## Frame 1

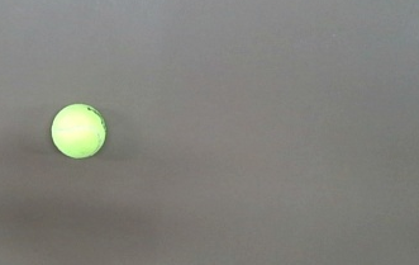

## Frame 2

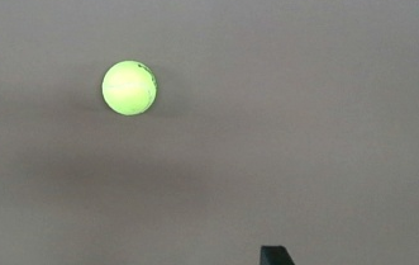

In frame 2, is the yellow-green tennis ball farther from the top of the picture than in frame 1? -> no
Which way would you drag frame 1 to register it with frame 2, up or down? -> up
